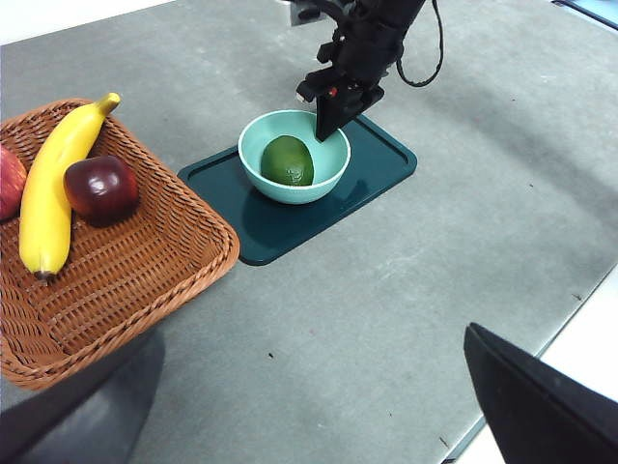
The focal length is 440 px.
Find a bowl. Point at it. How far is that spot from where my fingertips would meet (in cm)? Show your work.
Where the fingertips would meet: at (319, 337), depth ≈ 12.3 cm
Bowl: at (329, 154), depth ≈ 51.0 cm
Ahead = object depth - fingertip depth = 51.0 - 12.3 = 38.7 cm
Right of the fingertips ≈ 1.5 cm
Down from the fingertips ≈ -12.1 cm
Straight-line distance = sqrt(ahead^2 + right^2 + down^2) = sqrt(38.7^2 + 1.5^2 + (-12.1)^2) = 40.6 cm
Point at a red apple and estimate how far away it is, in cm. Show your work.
Position in the image: (99, 183)
Edge pixels: (91, 159), (114, 222)
Apparent size = sqrt((114 - 91)^2 + (222 - 159)^2) = 67 px
Physical size ≈ 6.4 cm
Distance from the camera = focal length * physical size / apparent size = 440 * 6.4 / 67 = 42.0 cm
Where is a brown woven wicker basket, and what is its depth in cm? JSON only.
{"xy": [129, 273], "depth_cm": 41.7}
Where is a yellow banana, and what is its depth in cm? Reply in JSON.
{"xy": [45, 208], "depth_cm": 40.5}
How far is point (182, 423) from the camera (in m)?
0.35
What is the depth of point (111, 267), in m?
0.42
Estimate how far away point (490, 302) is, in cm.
44.2
